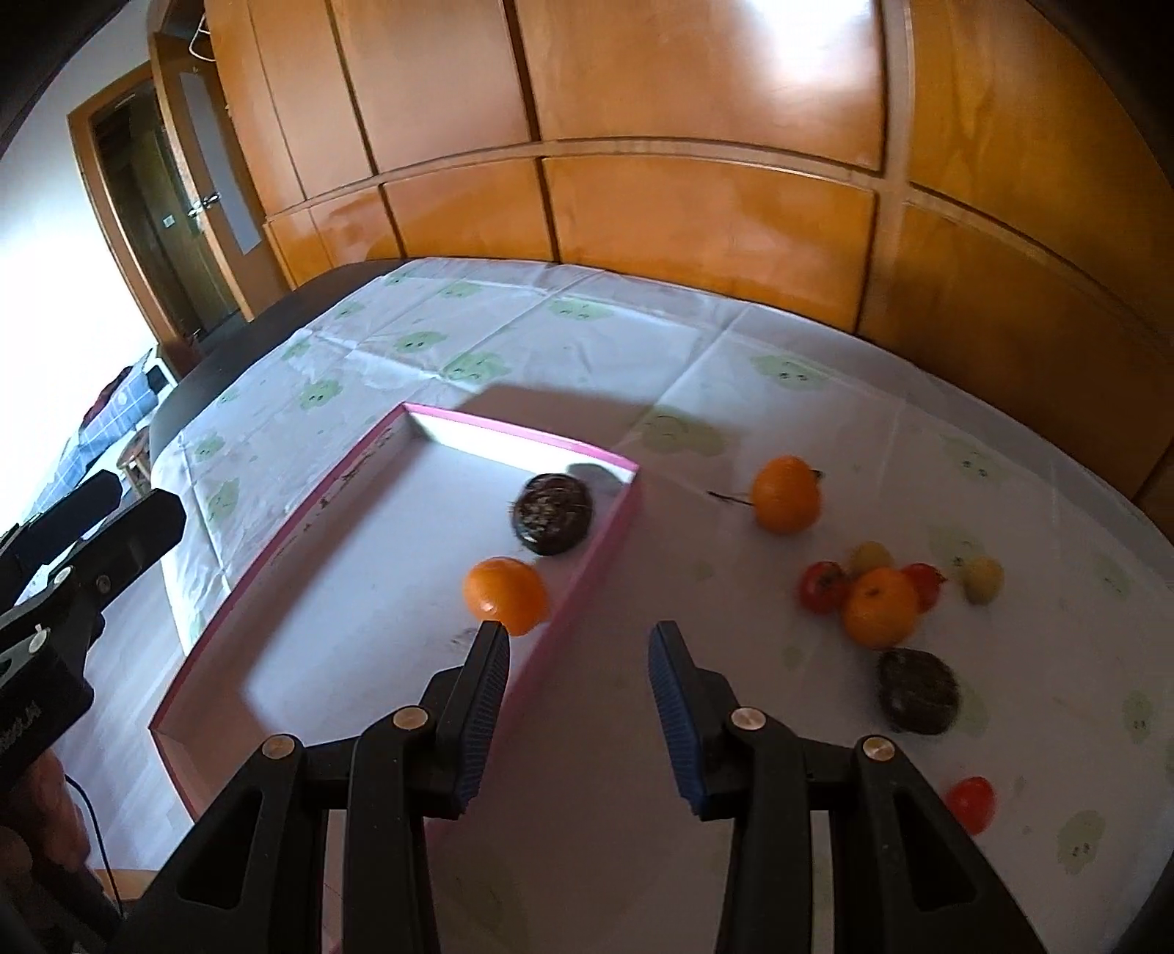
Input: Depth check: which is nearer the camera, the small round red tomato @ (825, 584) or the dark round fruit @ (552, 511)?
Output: Measured from the camera, the closer of the small round red tomato @ (825, 584) and the dark round fruit @ (552, 511) is the small round red tomato.
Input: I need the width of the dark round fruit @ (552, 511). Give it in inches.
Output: The dark round fruit @ (552, 511) measures 1.6 in across.
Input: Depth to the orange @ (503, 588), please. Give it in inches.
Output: The orange @ (503, 588) sits 7.7 in from the camera.
